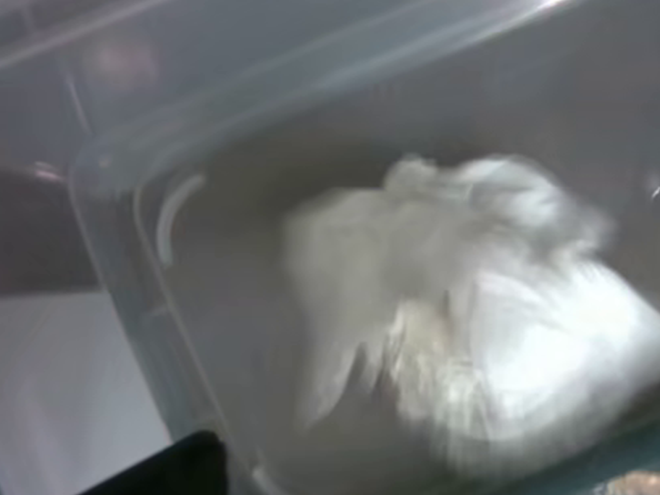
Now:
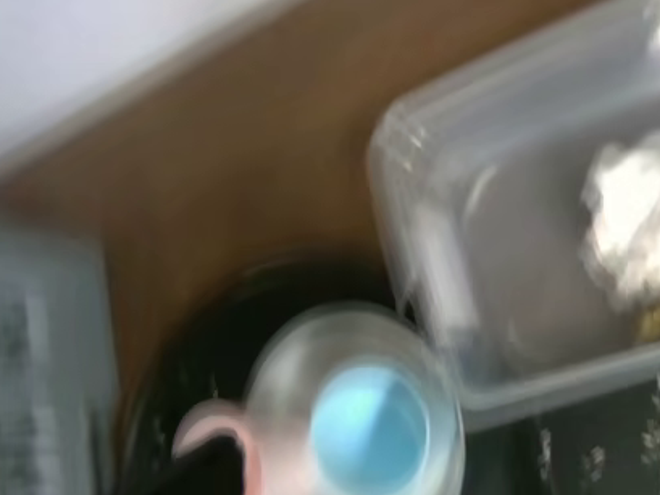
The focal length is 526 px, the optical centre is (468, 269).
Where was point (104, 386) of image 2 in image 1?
out of view
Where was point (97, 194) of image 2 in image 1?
out of view
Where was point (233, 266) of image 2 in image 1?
out of view
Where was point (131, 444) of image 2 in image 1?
out of view
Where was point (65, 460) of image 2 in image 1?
out of view
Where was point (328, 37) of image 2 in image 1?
out of view
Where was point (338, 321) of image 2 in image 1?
out of view
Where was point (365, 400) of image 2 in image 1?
out of view
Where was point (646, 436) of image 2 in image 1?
out of view
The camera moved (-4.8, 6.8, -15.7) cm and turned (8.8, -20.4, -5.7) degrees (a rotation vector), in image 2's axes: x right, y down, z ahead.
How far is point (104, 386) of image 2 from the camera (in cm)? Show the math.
Match in image 1: out of view, so can't triangulate
Depth by eye ≈ 47.5 cm
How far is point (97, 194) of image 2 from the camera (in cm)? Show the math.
Match in image 1: out of view, so can't triangulate
Depth by eye ≈ 54.5 cm
